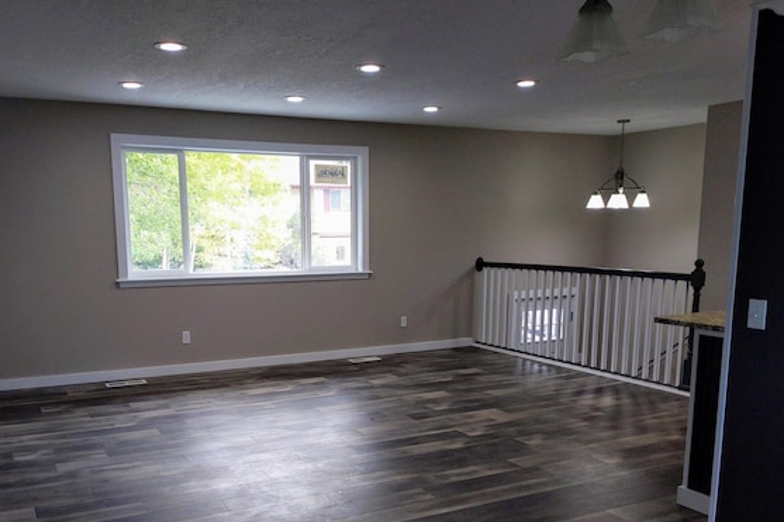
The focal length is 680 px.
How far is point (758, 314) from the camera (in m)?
2.648
